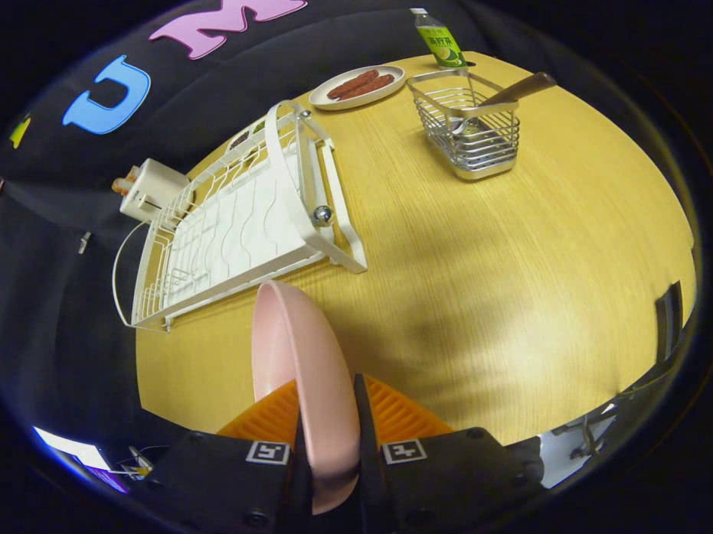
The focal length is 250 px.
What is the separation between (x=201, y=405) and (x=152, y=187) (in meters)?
0.477

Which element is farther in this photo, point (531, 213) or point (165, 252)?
point (165, 252)

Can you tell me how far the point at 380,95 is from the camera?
1.020 feet

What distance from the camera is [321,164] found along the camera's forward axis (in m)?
0.304

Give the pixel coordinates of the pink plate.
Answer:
(300,375)

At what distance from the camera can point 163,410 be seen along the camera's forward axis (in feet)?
0.975

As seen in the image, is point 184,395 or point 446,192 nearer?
point 446,192

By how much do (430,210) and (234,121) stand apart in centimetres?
65.7

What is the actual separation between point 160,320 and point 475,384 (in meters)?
0.503

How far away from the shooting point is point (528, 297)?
0.158 metres

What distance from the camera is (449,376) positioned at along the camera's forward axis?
0.163 metres

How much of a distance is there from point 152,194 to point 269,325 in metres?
0.446

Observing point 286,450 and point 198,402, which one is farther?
point 198,402

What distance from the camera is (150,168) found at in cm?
35.9

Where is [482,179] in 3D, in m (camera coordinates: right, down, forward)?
(0.125, -0.099, 0.210)

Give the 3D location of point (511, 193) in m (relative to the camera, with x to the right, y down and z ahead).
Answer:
(0.146, -0.080, 0.193)

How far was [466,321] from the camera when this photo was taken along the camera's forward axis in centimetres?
17.5

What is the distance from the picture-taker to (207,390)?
25.1 cm
